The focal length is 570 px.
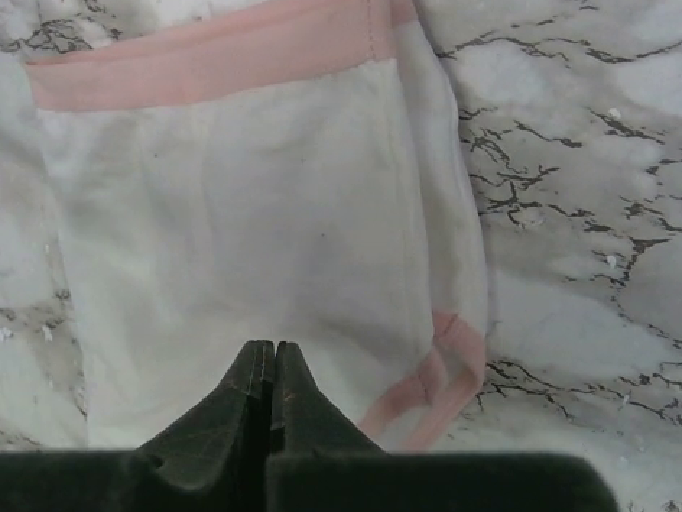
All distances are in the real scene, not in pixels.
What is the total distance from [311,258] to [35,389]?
18.5cm

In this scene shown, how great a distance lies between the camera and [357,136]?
158 mm

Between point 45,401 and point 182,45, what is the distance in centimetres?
19.3

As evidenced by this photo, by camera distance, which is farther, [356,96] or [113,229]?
[113,229]

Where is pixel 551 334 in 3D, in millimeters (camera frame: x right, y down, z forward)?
(56, 21, 155)

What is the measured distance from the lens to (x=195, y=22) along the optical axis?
0.176m

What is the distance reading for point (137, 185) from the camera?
192 millimetres

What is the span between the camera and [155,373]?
8.50 inches

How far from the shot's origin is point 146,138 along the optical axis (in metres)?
0.184

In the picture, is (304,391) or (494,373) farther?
(494,373)

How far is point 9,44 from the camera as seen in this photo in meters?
0.216

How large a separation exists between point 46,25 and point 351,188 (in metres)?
0.138

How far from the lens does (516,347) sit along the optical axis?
16.0 centimetres

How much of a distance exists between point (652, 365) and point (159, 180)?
154mm

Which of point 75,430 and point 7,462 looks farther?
point 75,430

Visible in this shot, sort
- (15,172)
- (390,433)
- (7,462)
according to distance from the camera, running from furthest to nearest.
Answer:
1. (15,172)
2. (390,433)
3. (7,462)

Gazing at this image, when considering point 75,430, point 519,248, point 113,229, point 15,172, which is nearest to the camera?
point 519,248

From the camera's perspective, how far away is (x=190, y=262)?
192mm

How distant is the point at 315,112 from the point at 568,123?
65 mm

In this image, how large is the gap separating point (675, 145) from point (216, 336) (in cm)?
14.6

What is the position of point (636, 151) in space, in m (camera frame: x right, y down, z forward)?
(0.068, -0.024, 0.137)

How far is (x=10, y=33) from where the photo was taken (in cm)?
21.4

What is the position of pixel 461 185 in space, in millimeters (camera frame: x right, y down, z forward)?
(32, -18, 153)
